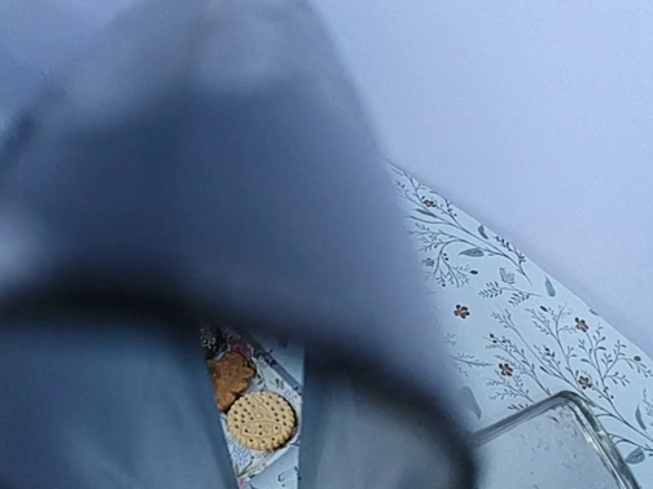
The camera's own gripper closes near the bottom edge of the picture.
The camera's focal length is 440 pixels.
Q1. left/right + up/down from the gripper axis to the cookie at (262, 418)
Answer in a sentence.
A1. Go 0.001 meters left and 0.152 meters down.

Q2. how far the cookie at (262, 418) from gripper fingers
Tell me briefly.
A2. 0.222 meters.

